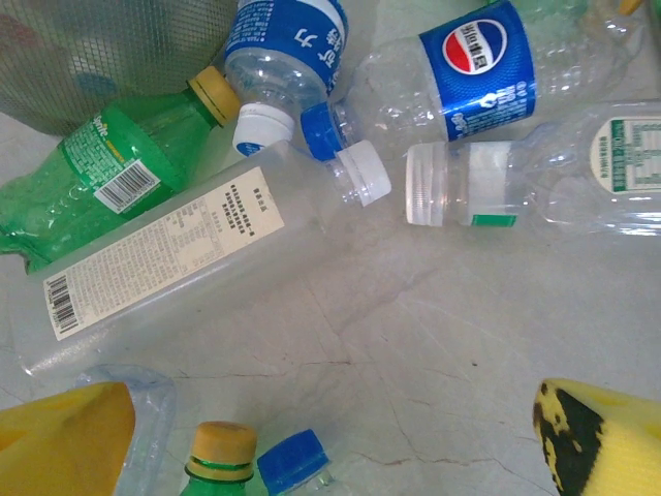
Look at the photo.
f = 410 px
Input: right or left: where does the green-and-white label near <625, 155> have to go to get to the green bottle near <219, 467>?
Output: left
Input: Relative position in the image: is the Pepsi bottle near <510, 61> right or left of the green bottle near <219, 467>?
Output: right
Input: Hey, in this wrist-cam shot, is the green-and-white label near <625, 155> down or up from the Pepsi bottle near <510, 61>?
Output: down
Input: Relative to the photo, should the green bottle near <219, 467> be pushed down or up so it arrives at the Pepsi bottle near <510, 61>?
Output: up
